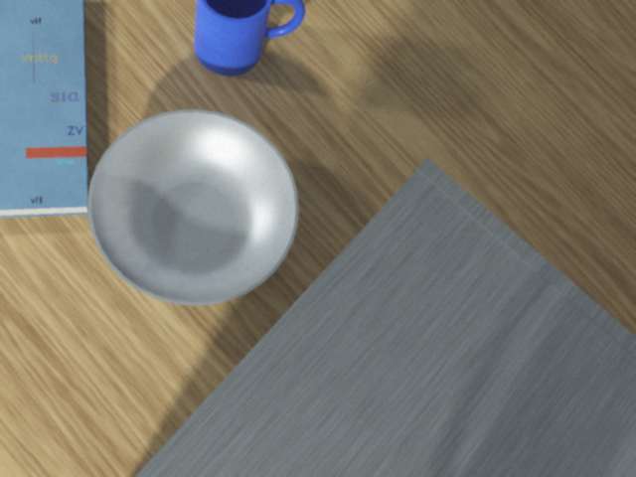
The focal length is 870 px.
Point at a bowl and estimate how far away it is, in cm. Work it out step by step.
Location: (193, 207)
Edge pixels: (100, 161), (286, 254)
Size in pixels = √((286 − 100)² + (254 − 161)²) = 208 px
Actual size ≈ 18.3 cm
Distance = focal length × actual size / size in pixels = 870 × 18.3 / 208 = 76.5 cm
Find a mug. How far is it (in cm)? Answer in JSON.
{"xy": [238, 37], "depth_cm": 80.2}
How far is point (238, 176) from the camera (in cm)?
82.7
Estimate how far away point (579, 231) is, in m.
0.881
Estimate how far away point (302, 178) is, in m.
0.849
